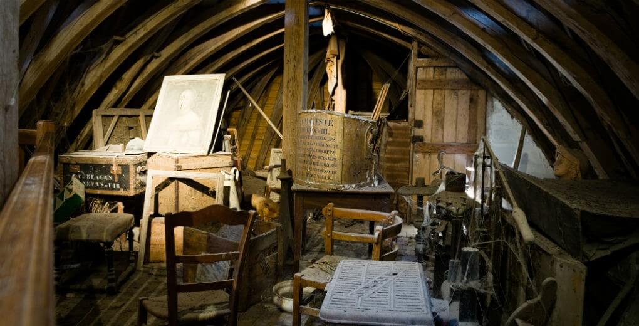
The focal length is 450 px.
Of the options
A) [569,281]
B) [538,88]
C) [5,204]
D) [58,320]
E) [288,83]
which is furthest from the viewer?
[288,83]

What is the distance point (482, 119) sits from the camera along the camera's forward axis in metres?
6.75

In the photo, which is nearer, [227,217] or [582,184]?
[227,217]

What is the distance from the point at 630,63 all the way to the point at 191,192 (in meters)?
4.47

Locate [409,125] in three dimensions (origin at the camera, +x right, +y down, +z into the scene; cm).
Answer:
(140, -58, 705)

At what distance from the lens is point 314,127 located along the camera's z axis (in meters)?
4.31

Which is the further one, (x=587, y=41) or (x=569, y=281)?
(x=587, y=41)

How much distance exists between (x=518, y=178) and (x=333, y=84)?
14.4 feet

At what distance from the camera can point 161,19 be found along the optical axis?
18.5 feet

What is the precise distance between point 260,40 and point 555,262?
6430 mm

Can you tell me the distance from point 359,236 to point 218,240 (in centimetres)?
108

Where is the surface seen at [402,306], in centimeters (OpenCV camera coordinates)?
(39, 67, 212)

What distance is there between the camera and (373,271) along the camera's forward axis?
263 centimetres

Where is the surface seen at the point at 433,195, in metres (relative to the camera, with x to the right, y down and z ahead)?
(1.12, 0.32, 4.45)

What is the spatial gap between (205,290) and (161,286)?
5.28 feet

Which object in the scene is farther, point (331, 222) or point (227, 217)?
point (331, 222)

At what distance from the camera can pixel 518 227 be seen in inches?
104

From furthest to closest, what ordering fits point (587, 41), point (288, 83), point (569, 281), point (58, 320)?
1. point (288, 83)
2. point (58, 320)
3. point (587, 41)
4. point (569, 281)

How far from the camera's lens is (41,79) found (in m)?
4.68

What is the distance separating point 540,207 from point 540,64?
5.86 ft

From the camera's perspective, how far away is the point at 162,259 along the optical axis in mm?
4930

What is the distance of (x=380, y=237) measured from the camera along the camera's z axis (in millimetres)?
3078

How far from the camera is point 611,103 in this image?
3389mm
